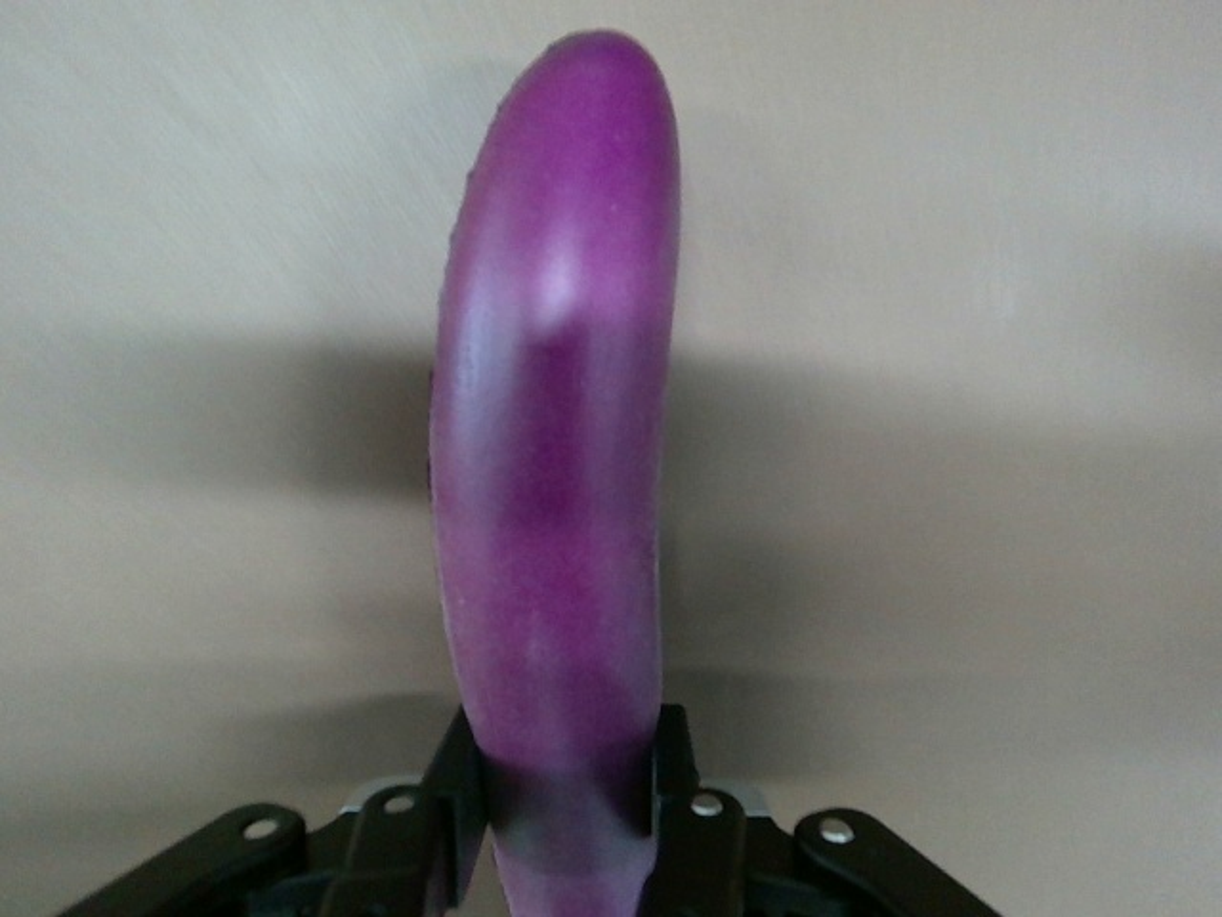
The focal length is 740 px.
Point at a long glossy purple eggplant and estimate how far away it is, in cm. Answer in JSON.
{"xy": [558, 295], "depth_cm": 10.3}
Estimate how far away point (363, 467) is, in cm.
14.7
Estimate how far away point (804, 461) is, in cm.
16.9
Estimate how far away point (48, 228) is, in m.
0.13
